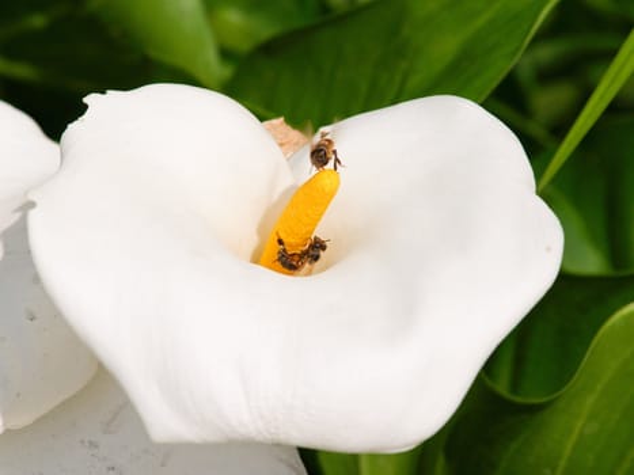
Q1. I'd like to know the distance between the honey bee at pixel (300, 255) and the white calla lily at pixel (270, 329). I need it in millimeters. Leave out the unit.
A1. 59

